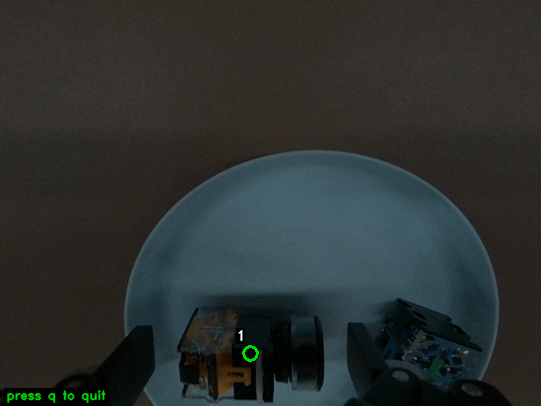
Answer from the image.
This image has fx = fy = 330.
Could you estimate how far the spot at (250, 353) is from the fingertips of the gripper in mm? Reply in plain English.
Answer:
The spot at (250, 353) sits 20 mm from the gripper's fingertips.
